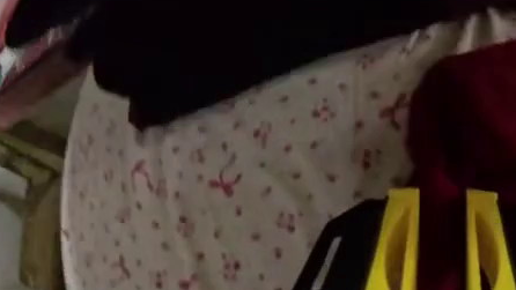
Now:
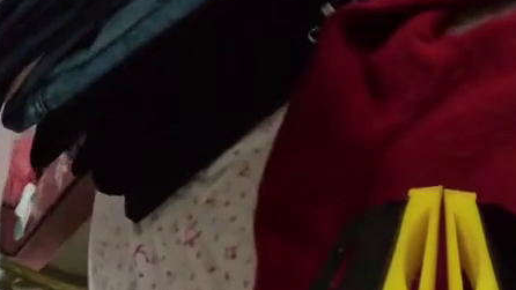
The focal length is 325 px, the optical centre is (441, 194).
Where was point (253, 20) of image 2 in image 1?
out of view
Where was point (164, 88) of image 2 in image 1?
out of view
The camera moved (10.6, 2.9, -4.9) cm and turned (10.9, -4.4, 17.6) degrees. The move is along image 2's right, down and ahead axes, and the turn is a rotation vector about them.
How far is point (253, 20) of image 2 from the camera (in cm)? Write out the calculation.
In image 1: out of view, so can't triangulate
Depth ≈ 21.2 cm
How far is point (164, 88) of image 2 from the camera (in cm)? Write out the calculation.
In image 1: out of view, so can't triangulate
Depth ≈ 19.6 cm
